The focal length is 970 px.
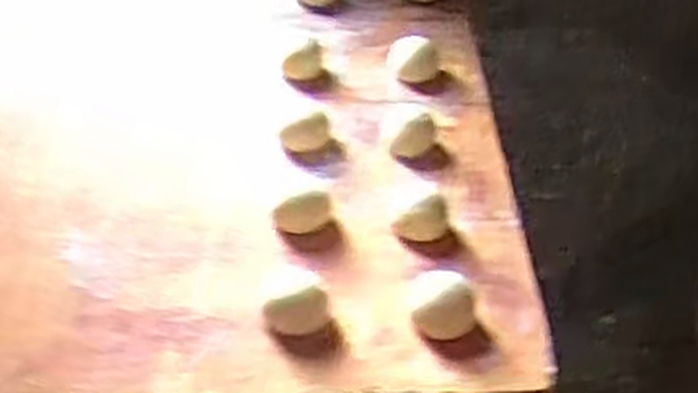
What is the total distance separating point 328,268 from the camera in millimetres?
495

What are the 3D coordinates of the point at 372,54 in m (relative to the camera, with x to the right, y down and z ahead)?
(0.016, -0.098, 0.670)

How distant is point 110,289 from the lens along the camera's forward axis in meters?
0.48

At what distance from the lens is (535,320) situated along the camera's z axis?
473 millimetres

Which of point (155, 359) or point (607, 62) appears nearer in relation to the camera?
point (155, 359)

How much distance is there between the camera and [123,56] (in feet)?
2.78

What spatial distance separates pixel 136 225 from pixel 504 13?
40.4cm

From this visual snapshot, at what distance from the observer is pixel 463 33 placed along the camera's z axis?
2.282 feet

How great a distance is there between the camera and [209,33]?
2.471ft

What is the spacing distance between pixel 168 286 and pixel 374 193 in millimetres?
130

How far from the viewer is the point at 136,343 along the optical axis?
456mm

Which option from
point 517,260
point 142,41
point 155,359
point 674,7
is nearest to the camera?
point 155,359

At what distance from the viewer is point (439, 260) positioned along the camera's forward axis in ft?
1.64

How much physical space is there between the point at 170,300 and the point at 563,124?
53.6 cm

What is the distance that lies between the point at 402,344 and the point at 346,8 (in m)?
0.32

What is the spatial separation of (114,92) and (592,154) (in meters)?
0.46

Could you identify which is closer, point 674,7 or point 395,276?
point 395,276

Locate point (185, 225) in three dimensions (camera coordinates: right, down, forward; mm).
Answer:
(-87, 16, 519)

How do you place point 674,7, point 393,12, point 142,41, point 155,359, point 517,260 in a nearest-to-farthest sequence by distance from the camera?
point 155,359 < point 517,260 < point 393,12 < point 142,41 < point 674,7

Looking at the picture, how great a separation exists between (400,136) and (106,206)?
0.17 meters

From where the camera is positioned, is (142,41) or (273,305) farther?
(142,41)

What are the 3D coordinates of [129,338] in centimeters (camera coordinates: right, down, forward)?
(-10.3, 6.7, 45.8)

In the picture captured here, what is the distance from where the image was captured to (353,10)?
2.290 ft
